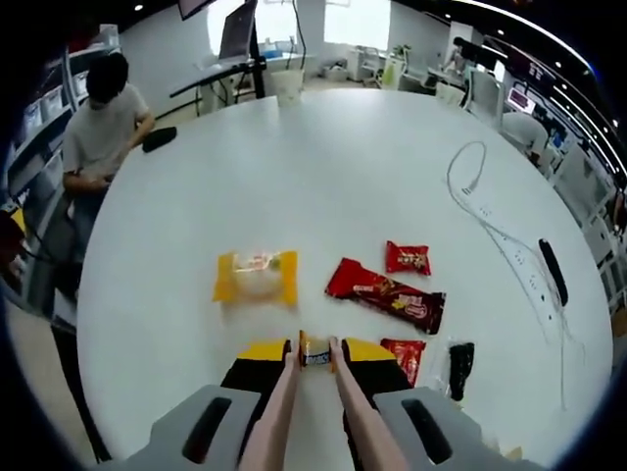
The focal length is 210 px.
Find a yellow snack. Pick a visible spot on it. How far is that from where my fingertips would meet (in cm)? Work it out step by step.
Where the fingertips would meet: pixel (333, 328), depth ≈ 12.8 cm
Yellow snack: pixel (265, 277), depth ≈ 15.4 cm
Ahead = object depth − fingertip depth = 15.4 − 12.8 = 2.6 cm
Right of the fingertips ≈ -5.1 cm
Down from the fingertips ≈ -2.9 cm
Straight-line distance = √(ahead² + right² + down²) = √(2.6² + (-5.1)² + (-2.9)²) = 6.4 cm
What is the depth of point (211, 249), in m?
0.184
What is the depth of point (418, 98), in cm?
52.4
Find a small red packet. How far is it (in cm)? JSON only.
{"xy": [408, 257], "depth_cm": 17.0}
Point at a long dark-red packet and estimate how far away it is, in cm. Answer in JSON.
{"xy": [356, 284], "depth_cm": 15.6}
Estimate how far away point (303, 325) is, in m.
0.148
